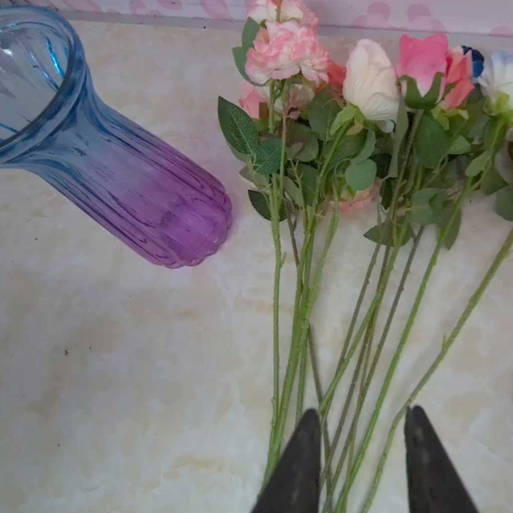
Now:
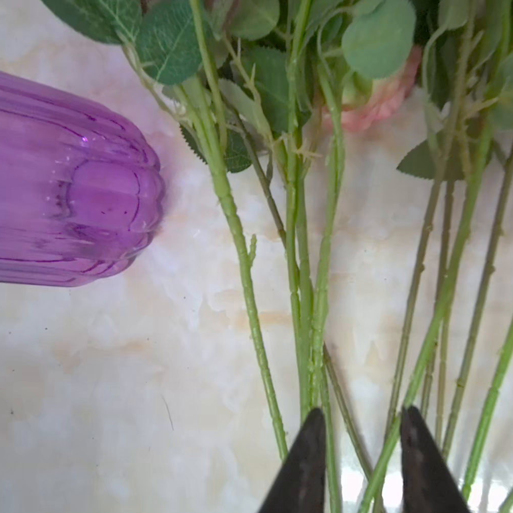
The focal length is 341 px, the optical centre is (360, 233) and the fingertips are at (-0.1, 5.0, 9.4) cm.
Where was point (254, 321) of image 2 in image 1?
[274, 301]
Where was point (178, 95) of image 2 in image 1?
[264, 179]
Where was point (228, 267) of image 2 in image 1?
[258, 274]
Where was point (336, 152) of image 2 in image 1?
[333, 220]
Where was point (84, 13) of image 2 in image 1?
[236, 140]
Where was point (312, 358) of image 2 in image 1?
[301, 333]
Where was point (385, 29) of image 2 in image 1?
[365, 170]
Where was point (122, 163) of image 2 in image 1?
[215, 204]
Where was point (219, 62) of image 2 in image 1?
[285, 168]
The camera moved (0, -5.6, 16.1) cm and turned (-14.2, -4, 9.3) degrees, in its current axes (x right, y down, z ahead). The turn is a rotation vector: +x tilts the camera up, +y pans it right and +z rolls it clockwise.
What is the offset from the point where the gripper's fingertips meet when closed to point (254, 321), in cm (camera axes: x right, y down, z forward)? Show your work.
Same point in image 1: (274, 301)
Lens distortion: small
Corrected for the turn = (274, 301) rotated by (14.2, 4, -9.3) degrees = (305, 226)
Disparity in y = 226 - 321 = -95 px
Pixels from centre = 226 - 233 = -7 px
Depth = (focal length * move down - pixels from centre * move ahead) / disparity = (341 * (-5.6) - (-7) * 16.1) / (-95) = (-1909.6 - (-112.7)) / (-95) = -1796.9 / (-95) = 18.9 cm
Right of the camera: about -5.9 cm
Down from the camera: about 4.6 cm
From the fingertips = (right, down, depth) - fingertips = (-5.9, 4.6, 18.9) - (-0.1, 5.0, 9.4) = (-5.8, -0.4, 9.5) cm
Between the fingers? no
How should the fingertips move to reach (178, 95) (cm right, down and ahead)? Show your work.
Same point in image 1: (264, 179)
Lens distortion: small
Corrected for the turn = (264, 179) rotated by (14.2, 4, -9.3) degrees = (269, 105)
Disparity in x = 269 - 178 = 91 px
Pixels from centre = 269 - 360 = -91 px
Depth = (focal length * move right - pixels from centre * move ahead) / disparity = (341 * 0 - (-91) * 16.1) / 91 = (0 - (-1465.1)) / 91 = 1465.1 / 91 = 16.1 cm
Right of the camera: about -8.6 cm
Down from the camera: about -6.1 cm
From the fingertips = (right, down, depth) - fingertips = (-8.6, -6.1, 16.1) - (-0.1, 5.0, 9.4) = (-8.5, -11.1, 6.7) cm
Between the fingers? no
